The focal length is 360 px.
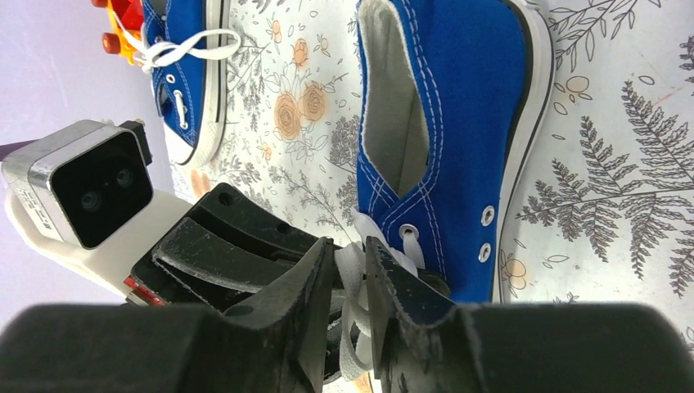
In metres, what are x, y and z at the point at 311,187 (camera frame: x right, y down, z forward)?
(-0.033, -0.011, 0.301)

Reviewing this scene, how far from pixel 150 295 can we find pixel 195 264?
0.95 inches

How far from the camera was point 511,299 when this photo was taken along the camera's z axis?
188 millimetres

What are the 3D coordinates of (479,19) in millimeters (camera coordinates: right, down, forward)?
(44, -62, 120)

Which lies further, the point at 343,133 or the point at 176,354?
the point at 343,133

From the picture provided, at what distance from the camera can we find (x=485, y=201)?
5.53 inches

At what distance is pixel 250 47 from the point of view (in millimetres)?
322

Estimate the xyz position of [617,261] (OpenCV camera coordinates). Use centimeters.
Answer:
(11.3, 2.6, 14.8)

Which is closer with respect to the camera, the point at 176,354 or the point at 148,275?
the point at 176,354

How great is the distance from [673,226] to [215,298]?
7.27 inches

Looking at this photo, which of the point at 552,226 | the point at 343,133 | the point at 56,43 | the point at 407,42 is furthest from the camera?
the point at 56,43

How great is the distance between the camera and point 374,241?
5.33 inches

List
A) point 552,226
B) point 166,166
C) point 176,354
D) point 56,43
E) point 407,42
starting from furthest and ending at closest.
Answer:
point 166,166 > point 56,43 > point 552,226 > point 407,42 > point 176,354

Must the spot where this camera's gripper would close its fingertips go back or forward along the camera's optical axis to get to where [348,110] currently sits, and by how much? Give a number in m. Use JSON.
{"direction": "forward", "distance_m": 0.097}

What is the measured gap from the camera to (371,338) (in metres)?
0.15

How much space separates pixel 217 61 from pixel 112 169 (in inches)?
9.50

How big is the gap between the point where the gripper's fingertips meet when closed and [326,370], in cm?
6.6

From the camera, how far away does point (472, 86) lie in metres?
0.12

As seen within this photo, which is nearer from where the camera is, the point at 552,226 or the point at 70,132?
the point at 70,132

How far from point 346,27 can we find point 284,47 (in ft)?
0.25

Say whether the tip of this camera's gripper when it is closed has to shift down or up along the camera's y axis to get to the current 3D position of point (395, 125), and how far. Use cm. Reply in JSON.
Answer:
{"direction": "up", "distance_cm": 5.5}

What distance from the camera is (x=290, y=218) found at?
1.107 feet

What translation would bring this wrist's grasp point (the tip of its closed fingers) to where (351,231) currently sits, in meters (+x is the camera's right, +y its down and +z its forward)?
(0.002, 0.006, 0.126)

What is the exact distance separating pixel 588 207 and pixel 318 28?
202 mm

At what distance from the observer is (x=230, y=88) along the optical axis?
1.215ft

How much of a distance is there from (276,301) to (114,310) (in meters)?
0.05

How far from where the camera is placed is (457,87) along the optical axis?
11.9cm
